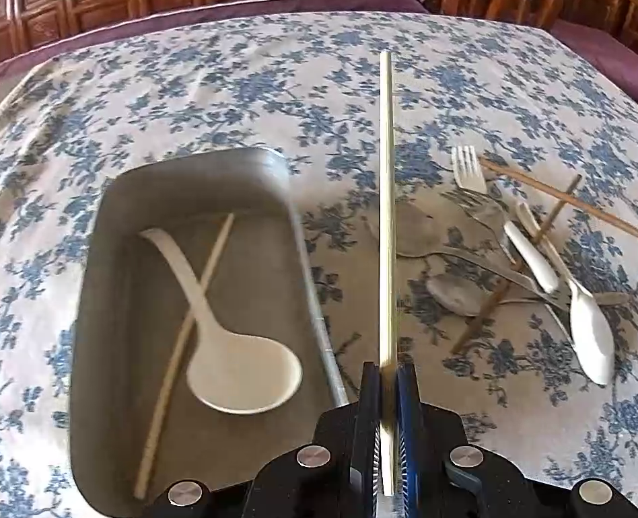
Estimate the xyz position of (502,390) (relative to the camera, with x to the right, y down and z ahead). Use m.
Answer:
(0.101, 0.074, 0.206)

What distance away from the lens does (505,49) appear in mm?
548

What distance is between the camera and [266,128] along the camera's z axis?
0.37 m

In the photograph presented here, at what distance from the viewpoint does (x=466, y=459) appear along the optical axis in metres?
0.07

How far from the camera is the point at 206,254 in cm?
27.1

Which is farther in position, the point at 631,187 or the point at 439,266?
the point at 631,187

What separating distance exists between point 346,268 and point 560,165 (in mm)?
248

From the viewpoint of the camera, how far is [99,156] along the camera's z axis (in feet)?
1.18

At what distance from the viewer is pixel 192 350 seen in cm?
22.8

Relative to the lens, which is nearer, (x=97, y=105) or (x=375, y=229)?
(x=375, y=229)

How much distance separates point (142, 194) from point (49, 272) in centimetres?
10.2

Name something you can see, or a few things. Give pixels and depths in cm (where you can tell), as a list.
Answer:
- white ladle spoon [235,354]: 21.7 cm
- metal tray [121,327]: 23.3 cm
- pale chopstick [387,219]

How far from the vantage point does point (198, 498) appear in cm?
6.7

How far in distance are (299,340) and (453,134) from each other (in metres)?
0.26

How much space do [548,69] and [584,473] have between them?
1.877ft

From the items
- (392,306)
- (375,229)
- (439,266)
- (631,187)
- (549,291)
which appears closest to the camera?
(392,306)

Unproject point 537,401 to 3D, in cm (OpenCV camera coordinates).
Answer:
(12.1, 8.1, 20.0)

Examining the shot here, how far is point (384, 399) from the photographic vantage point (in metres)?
0.11
